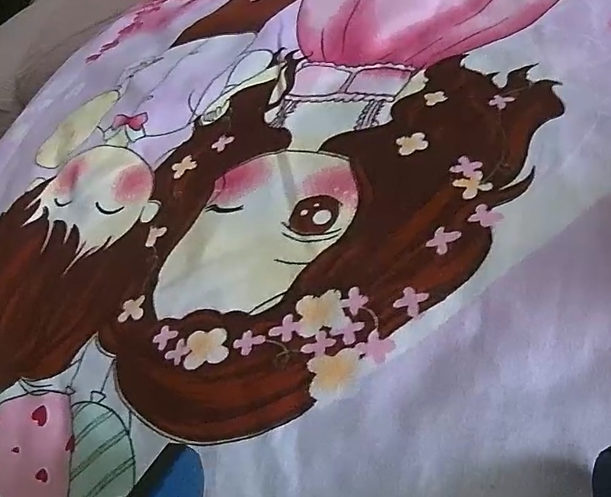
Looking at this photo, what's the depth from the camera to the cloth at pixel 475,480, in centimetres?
10.4
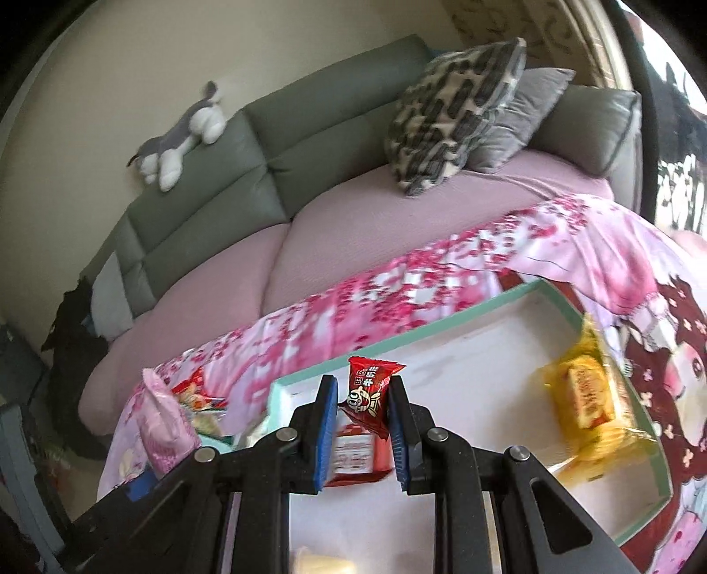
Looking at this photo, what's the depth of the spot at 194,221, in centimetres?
88.9
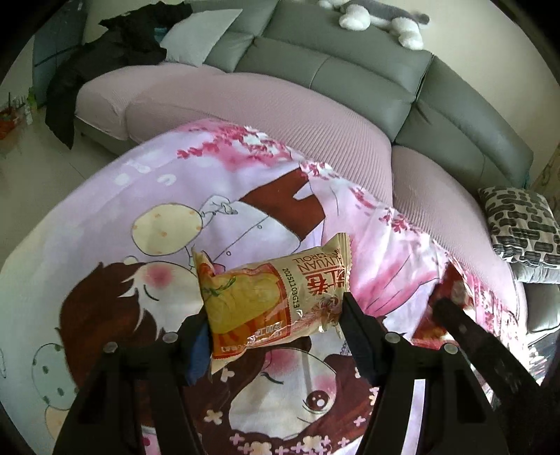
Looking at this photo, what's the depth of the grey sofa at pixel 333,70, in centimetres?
62.6
